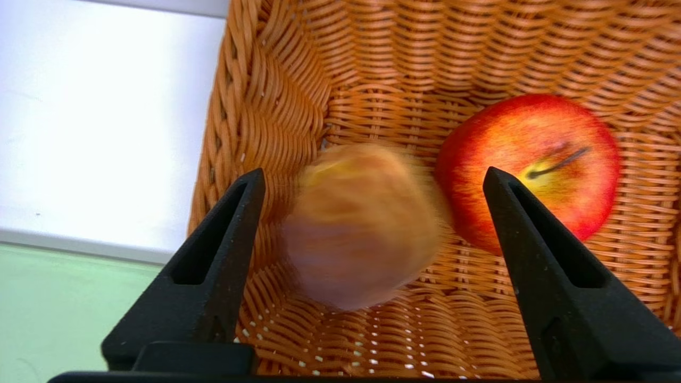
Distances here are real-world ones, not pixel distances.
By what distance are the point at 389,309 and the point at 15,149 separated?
266 mm

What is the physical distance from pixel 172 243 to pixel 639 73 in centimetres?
28.8

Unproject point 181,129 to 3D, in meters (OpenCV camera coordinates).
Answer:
(-0.110, -0.043, 0.233)

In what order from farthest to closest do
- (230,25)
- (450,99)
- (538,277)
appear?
(450,99) > (230,25) > (538,277)

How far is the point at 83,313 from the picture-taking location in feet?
0.723

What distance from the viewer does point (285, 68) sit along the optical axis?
6.75 inches

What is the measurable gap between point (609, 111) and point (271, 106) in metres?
0.200

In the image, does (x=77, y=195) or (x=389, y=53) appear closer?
(x=389, y=53)

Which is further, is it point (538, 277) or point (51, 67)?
point (51, 67)

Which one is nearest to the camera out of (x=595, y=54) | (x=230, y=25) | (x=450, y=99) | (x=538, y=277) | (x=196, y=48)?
(x=538, y=277)

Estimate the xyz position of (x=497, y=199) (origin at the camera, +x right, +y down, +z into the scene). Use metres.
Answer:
(0.048, 0.002, 0.108)

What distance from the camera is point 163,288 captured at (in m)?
0.071

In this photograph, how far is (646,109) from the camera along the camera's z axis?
0.203 m

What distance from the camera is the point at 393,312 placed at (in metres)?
0.183

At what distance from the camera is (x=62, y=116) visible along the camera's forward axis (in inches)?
9.15

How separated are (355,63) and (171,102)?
129mm

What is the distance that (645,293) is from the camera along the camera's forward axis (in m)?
0.208

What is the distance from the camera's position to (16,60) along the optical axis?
23.5 cm

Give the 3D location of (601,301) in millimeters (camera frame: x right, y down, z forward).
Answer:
(52, 22, 68)

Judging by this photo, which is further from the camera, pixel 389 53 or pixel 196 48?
pixel 196 48

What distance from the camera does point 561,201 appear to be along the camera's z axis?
0.145 m

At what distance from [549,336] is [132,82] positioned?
27.1 cm

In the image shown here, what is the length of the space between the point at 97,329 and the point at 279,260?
0.142m
